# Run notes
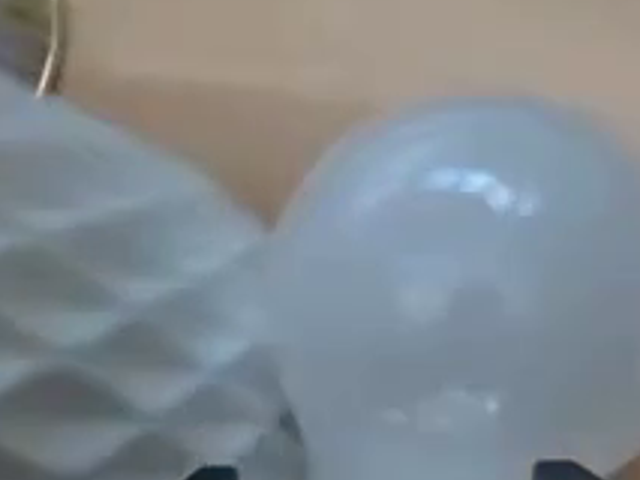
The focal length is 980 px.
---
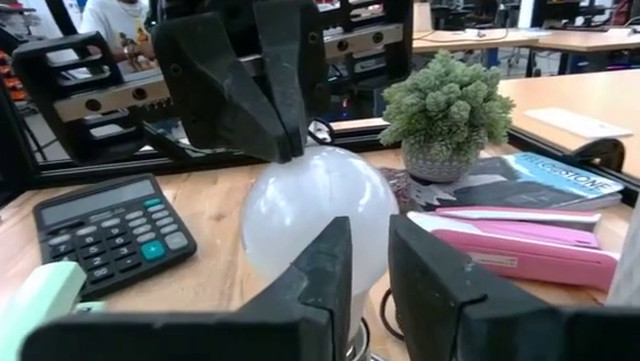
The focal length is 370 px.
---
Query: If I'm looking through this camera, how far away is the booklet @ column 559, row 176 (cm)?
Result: 42.8 centimeters
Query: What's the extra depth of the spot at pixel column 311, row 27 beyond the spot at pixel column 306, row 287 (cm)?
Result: 10.5 centimeters
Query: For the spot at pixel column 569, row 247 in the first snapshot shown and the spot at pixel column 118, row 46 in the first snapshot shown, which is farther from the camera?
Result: The spot at pixel column 118, row 46 in the first snapshot shown
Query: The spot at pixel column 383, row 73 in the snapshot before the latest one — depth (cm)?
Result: 18.3 centimeters
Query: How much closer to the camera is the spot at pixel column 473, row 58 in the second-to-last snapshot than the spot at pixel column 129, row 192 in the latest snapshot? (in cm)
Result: 23.7 centimeters
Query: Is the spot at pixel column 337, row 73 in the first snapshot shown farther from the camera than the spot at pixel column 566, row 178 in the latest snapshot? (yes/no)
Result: No
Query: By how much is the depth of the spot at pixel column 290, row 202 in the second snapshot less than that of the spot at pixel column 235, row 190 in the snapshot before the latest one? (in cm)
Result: 6.8 centimeters
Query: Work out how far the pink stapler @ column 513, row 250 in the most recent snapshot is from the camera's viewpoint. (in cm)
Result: 28.5 centimeters
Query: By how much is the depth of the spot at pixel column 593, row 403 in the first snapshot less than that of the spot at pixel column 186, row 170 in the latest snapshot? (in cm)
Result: 40.7 centimeters
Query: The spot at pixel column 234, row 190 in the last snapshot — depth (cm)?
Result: 48.8 centimeters
